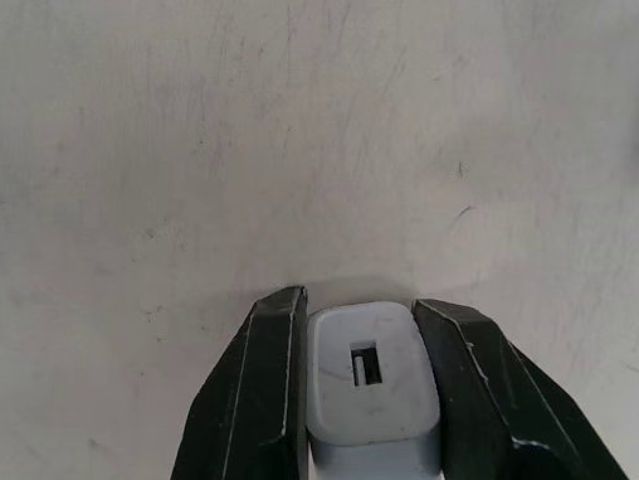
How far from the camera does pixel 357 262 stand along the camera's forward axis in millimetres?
105

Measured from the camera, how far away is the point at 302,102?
3.63 inches

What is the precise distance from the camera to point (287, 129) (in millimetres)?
94

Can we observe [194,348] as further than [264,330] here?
Yes

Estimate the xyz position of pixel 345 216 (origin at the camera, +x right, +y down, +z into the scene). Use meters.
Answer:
(0.005, -0.005, 0.101)

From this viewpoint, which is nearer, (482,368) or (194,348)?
(482,368)

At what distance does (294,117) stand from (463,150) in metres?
0.033

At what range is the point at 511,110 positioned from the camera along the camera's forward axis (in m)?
0.095

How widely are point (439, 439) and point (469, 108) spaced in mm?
60

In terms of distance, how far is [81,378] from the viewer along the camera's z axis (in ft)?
0.367

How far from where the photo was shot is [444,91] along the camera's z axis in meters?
0.093

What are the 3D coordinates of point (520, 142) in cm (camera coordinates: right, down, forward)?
(3.9, -1.9, 9.7)

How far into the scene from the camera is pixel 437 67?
9.2 centimetres

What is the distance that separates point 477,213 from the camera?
0.102 metres

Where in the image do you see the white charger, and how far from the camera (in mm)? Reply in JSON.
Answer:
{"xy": [372, 394], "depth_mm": 81}

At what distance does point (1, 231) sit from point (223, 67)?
0.177 ft

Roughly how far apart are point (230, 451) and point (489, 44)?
8.0 cm
